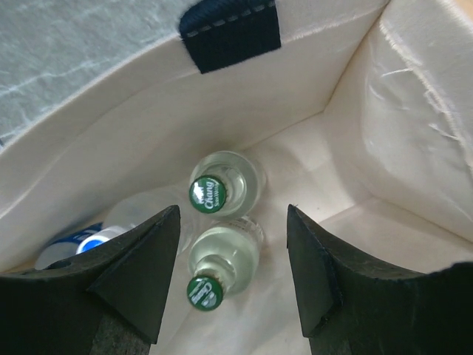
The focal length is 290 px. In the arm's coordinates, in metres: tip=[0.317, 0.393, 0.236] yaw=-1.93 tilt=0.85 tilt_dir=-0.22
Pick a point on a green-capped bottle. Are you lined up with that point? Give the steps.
Green-capped bottle: at (227, 181)
Spot straight below the gripper: (256, 192)
Error right in the picture: about -0.017 m
Error up in the picture: about 0.012 m
Picture right, in the arm's axes = (cos(yaw), sin(yaw)) = (cos(-1.93), sin(-1.93)) = (-0.352, -0.936)
Picture up, in the arm's axes = (-sin(yaw), cos(yaw)) = (0.936, -0.352)
Move = error right * picture right + error up * picture up = -0.017 * (-0.352, -0.936) + 0.012 * (0.936, -0.352) = (0.017, 0.012) m
Target = tip + move = (0.317, 0.393) + (0.017, 0.012) = (0.334, 0.405) m
Length of the move = sqrt(0.017^2 + 0.012^2) = 0.021 m
Lined up (within 0.02 m)? 0.021 >= 0.02, so no
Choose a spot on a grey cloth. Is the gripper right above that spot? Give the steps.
Grey cloth: at (60, 44)
Spot straight below the gripper: (256, 192)
Error right in the picture: about -0.283 m
Error up in the picture: about 0.190 m
Picture right, in the arm's axes = (cos(yaw), sin(yaw)) = (cos(-1.93), sin(-1.93)) = (-0.352, -0.936)
Picture up, in the arm's axes = (-sin(yaw), cos(yaw)) = (0.936, -0.352)
Move = error right * picture right + error up * picture up = -0.283 * (-0.352, -0.936) + 0.190 * (0.936, -0.352) = (0.277, 0.198) m
Target = tip + move = (0.317, 0.393) + (0.277, 0.198) = (0.594, 0.591) m
Length of the move = sqrt(0.277^2 + 0.198^2) = 0.340 m
Lined up (within 0.02 m)? 0.340 >= 0.02, so no
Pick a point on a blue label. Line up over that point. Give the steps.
Blue label: at (75, 238)
Spot straight below the gripper: (256, 192)
Error right in the picture: about -0.141 m
Error up in the picture: about -0.036 m
Picture right, in the arm's axes = (cos(yaw), sin(yaw)) = (cos(-1.93), sin(-1.93)) = (-0.352, -0.936)
Picture up, in the arm's axes = (-sin(yaw), cos(yaw)) = (0.936, -0.352)
Move = error right * picture right + error up * picture up = -0.141 * (-0.352, -0.936) + (-0.036) * (0.936, -0.352) = (0.016, 0.145) m
Target = tip + move = (0.317, 0.393) + (0.016, 0.145) = (0.333, 0.538) m
Length of the move = sqrt(0.016^2 + 0.145^2) = 0.146 m
Lined up to begin with (within 0.02 m)? 0.146 >= 0.02, so no
